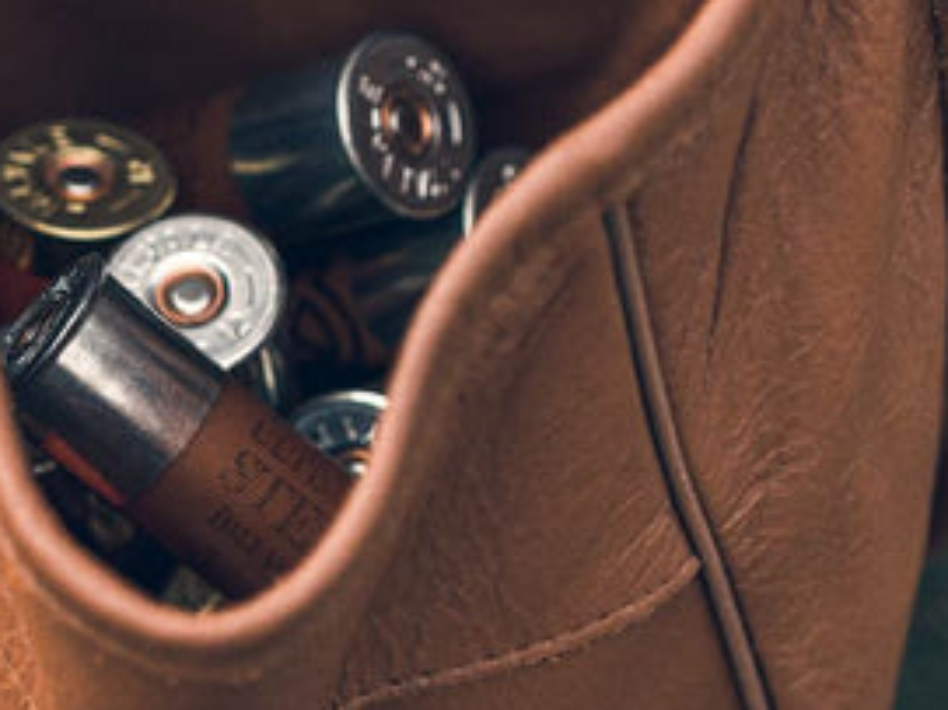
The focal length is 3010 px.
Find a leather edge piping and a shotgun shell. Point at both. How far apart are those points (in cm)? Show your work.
Leather edge piping: at (722, 603), depth ≈ 36.8 cm
Shotgun shell: at (166, 431), depth ≈ 35.4 cm
Offset in the image plane ≈ 7.1 cm
Depth offset = 36.8 − 35.4 = 1.4 cm
Total distance = √(offset in the image plane² + depth offset²) = √(7.1² + 1.4²) = 7.2 cm
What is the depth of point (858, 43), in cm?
34.8
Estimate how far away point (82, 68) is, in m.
0.469
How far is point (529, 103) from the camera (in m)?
0.456
